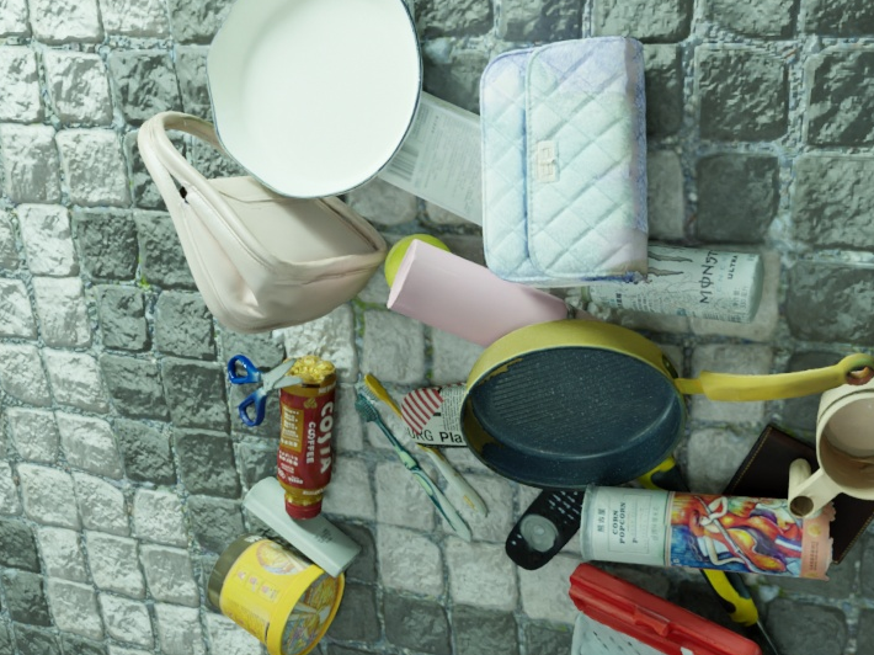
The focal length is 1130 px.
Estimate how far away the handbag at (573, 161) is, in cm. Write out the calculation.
Opposite edges: (560, 41), (565, 288)
Physical size across the line of sight ≈ 20.0 cm
Apparent size = √((565 - 560)² + (288 - 41)²) = 247 px
Distance from the camera = focal length × physical size / apparent size = 1130 × 20.0 / 247 = 91.5 cm
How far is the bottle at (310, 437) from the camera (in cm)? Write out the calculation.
Opposite edges: (309, 355), (301, 519)
Physical size across the line of sight ≈ 17.1 cm
Apparent size = √((309 - 301)² + (519 - 355)²) = 164 px
Distance from the camera = focal length × physical size / apparent size = 1130 × 17.1 / 164 = 117.8 cm
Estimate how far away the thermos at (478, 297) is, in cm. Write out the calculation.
Opposite edges: (394, 245), (561, 319)
Physical size across the line of sight ≈ 16.0 cm
Apparent size = √((561 - 394)² + (319 - 245)²) = 183 px
Distance from the camera = focal length × physical size / apparent size = 1130 × 16.0 / 183 = 98.8 cm
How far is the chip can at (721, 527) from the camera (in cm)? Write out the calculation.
Opposite edges: (581, 522), (832, 542)
Physical size across the line of sight ≈ 22.4 cm
Apparent size = √((832 - 581)² + (542 - 522)²) = 252 px
Distance from the camera = focal length × physical size / apparent size = 1130 × 22.4 / 252 = 100.4 cm
